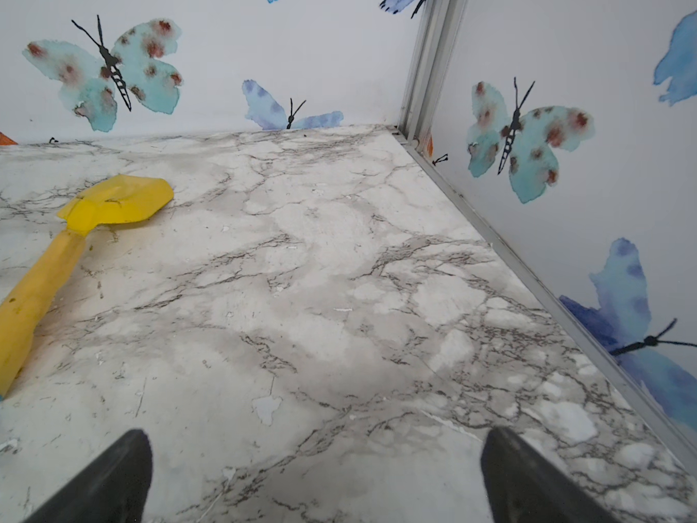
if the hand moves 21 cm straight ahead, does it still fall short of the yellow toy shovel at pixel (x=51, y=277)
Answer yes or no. No
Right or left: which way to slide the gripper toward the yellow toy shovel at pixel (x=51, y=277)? Left
